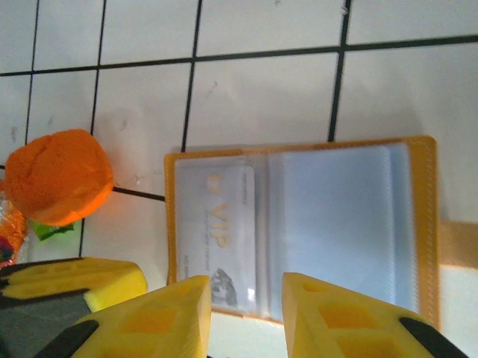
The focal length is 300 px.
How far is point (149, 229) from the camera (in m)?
0.220
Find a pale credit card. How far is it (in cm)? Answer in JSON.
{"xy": [214, 194], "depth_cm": 18.6}
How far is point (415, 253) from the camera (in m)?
0.136
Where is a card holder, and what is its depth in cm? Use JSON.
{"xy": [344, 215], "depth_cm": 15.0}
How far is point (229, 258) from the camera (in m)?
0.180
